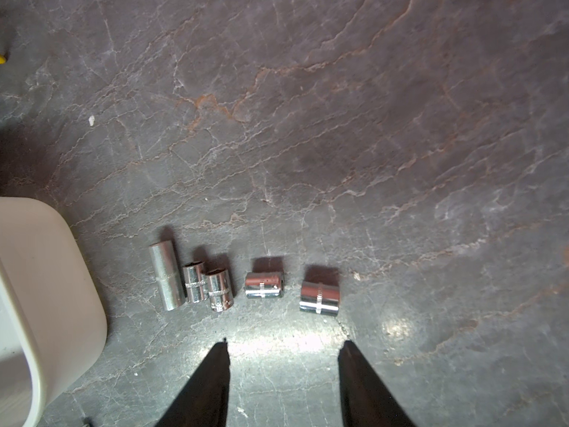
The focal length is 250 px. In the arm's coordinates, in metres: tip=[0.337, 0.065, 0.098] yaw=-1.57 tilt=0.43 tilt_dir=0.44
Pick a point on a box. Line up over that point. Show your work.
Box: pixel (46, 286)
Spot straight below the gripper: (302, 291)
Offset right in the picture ≈ -0.176 m
Offset up in the picture ≈ 0.000 m
Picture right, in the arm's axes = (cos(yaw), sin(yaw)) = (cos(-1.57), sin(-1.57)) = (0.001, -1.000)
Picture up, in the arm's axes = (-sin(yaw), cos(yaw)) = (1.000, 0.001)
Move = offset right * picture right + offset up * picture up = -0.176 * (0.001, -1.000) + 0.000 * (1.000, 0.001) = (0.000, 0.176) m
Goal = tip + move = (0.337, 0.065) + (0.000, 0.176) = (0.337, 0.241) m
Distance to move = sqrt(0.000^2 + 0.176^2) = 0.176 m
Lined up already (within 0.02 m)? 0.176 >= 0.02, so no
